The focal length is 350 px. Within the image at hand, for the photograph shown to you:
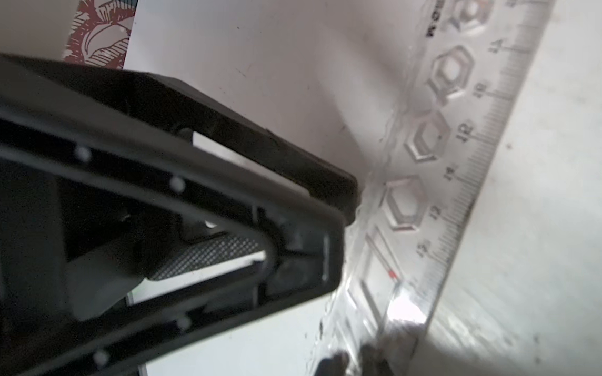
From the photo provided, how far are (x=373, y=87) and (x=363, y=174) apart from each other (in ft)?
0.082

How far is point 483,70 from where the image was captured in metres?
0.076

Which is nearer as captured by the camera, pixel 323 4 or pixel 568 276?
pixel 568 276

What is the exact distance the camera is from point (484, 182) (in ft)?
0.247

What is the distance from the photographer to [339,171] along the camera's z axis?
0.338ft

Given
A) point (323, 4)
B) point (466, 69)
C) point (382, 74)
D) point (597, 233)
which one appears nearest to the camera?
point (597, 233)

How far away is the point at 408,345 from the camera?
0.297 ft

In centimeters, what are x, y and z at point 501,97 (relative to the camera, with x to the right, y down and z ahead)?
(4.4, -1.9, 7.2)

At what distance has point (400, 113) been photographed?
0.097 m

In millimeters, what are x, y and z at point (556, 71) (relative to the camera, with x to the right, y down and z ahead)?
(50, -21, 63)

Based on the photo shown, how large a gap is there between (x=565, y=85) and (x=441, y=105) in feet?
0.095

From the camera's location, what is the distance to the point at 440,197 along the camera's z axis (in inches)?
3.36

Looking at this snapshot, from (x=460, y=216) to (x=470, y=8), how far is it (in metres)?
0.047

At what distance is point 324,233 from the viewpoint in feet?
0.252

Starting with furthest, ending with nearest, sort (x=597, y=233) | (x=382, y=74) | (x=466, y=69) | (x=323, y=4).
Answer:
(x=323, y=4), (x=382, y=74), (x=466, y=69), (x=597, y=233)

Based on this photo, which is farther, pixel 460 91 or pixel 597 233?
pixel 460 91

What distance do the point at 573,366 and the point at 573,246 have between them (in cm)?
2.1

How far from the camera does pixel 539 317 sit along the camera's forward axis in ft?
0.214

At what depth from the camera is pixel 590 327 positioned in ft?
0.190

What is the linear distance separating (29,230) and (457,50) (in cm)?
9.8

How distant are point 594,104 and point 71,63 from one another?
0.117 meters

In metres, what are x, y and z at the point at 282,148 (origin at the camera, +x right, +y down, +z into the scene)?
(-0.004, -0.011, 0.102)

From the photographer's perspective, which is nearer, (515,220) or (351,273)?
(515,220)
